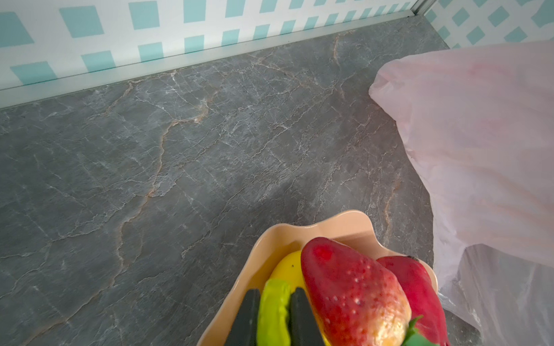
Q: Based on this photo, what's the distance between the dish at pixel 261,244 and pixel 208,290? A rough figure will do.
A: It's about 8 cm.
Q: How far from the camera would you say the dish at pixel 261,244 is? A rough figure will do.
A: It's 18 cm away.
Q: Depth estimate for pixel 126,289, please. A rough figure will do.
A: Somewhere near 20 cm.
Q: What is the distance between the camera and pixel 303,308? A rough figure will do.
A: 8 cm, roughly.
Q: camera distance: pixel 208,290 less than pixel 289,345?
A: nope
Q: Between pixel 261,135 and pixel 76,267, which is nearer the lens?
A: Pixel 76,267 is nearer the lens.
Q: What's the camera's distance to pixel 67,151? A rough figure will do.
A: 22 cm.
